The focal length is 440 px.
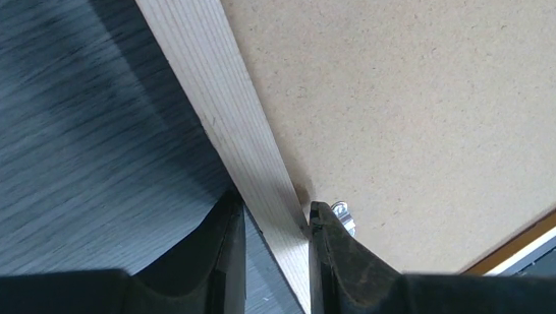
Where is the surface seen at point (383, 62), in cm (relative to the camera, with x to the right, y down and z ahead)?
(3.3, -2.9, 13.4)

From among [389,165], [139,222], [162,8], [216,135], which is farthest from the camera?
[389,165]

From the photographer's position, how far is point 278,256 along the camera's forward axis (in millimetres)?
161

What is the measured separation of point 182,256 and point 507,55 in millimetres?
138

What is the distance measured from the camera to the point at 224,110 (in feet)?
0.375

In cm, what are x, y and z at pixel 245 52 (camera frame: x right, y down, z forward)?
(-0.8, -2.7, 11.3)

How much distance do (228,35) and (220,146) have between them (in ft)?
0.101

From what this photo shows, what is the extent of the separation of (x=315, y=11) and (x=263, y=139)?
1.48 inches

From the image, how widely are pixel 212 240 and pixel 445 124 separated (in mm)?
108

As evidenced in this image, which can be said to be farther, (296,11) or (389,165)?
(389,165)

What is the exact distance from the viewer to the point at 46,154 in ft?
0.366

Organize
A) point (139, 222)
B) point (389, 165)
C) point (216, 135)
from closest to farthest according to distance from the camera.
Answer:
point (216, 135) < point (139, 222) < point (389, 165)

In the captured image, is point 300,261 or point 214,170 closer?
point 214,170

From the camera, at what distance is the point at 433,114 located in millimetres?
160

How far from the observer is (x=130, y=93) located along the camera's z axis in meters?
0.112

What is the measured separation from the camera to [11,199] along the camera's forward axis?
0.377 feet

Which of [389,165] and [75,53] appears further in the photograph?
[389,165]

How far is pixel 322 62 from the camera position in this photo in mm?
125

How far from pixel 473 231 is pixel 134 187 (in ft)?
0.605

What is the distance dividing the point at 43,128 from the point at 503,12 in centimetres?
14.4

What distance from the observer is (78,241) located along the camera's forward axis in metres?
0.133

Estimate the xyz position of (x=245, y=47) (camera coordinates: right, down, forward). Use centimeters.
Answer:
(-0.8, -2.8, 11.2)

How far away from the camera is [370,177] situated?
16.6 cm
